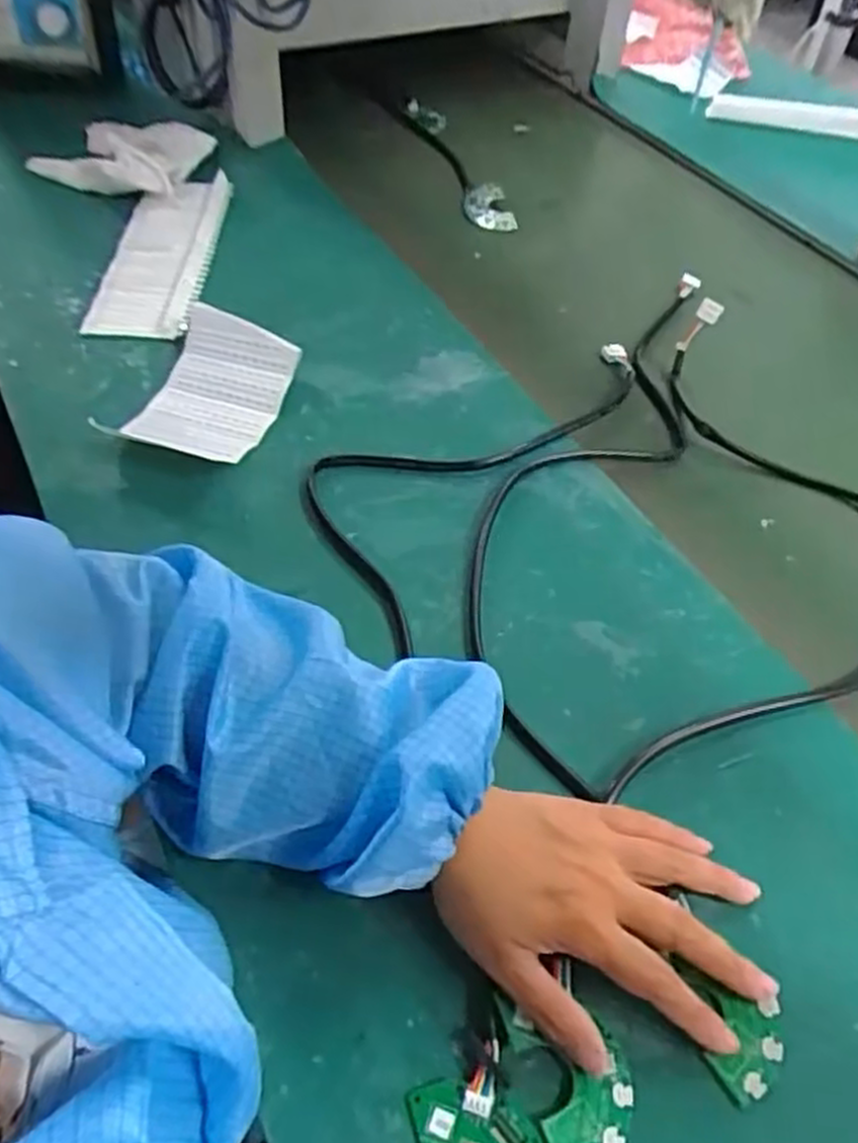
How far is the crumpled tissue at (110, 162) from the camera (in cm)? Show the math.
Endpoints: (28, 159), (207, 157)
Actual size ~ 17.5 cm
Apparent size = sqrt((207 - 28)**2 + (159 - 157)**2) = 179 px
Focal length ~ 810 px
Depth = focal length * actual size / apparent size = 810 * 17.5 / 179 = 79.2 cm
